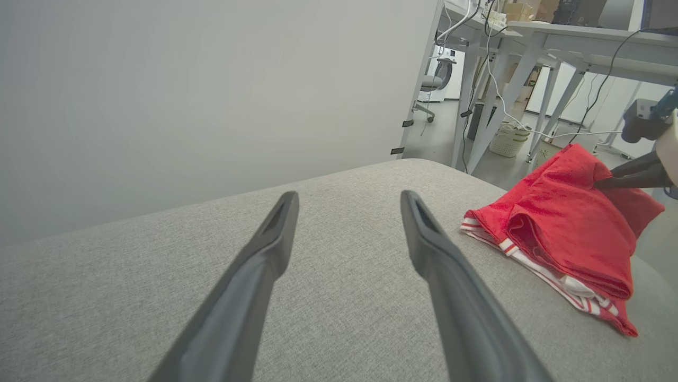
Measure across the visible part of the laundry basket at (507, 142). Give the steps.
Physical size ≈ 23.3 cm
Opposite edges: (500, 154), (518, 126)
Apparent size = √((518 − 500)² + (154 − 126)²) = 33 px
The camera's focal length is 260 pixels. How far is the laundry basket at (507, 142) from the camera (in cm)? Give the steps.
Depth = focal length × physical size / apparent size = 260 × 23.3 / 33 = 183.6 cm
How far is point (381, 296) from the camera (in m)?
0.224
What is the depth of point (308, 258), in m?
0.254
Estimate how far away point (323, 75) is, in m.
0.586
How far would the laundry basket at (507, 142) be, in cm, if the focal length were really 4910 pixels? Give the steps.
Depth = focal length × physical size / apparent size = 4910 × 23.3 / 33 = 3466.8 cm
